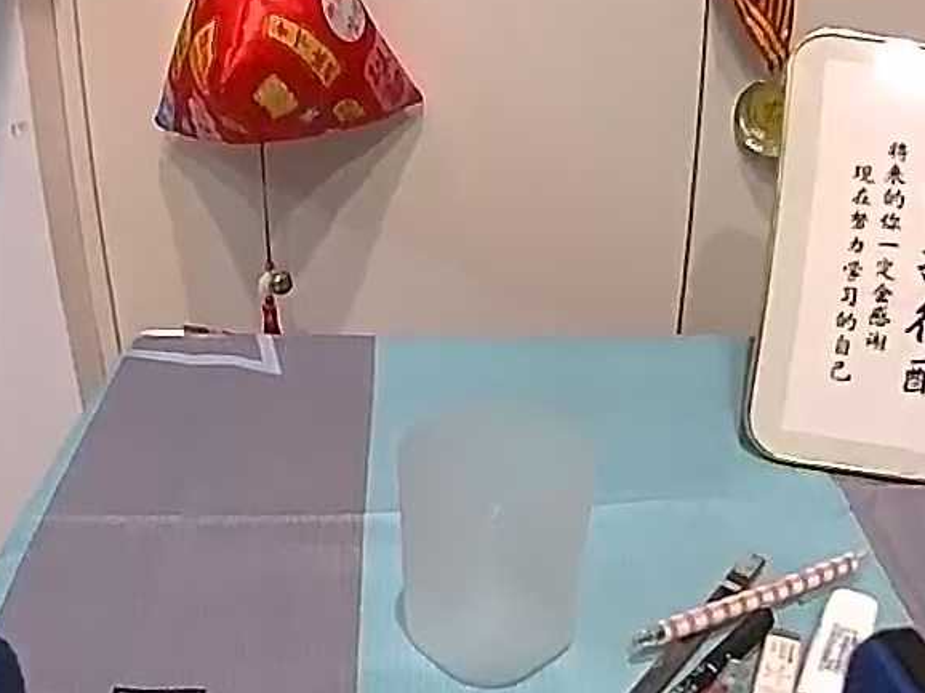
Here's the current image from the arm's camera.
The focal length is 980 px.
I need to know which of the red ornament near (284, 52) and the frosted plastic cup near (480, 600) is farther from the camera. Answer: red ornament
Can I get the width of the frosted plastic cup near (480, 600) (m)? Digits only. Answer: 0.069
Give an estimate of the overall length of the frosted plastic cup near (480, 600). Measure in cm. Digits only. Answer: 11.4
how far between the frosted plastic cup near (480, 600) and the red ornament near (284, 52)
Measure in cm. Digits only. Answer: 41.7
